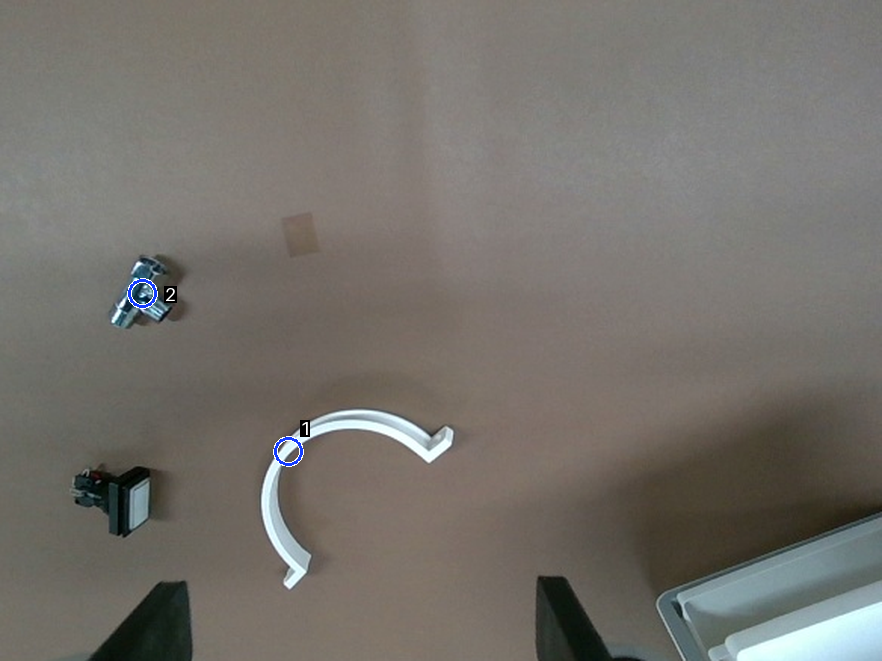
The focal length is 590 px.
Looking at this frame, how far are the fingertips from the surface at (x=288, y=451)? 319 mm
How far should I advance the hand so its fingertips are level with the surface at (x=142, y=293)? 288 mm
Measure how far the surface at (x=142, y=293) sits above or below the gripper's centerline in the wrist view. up 95 mm
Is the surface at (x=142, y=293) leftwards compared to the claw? yes
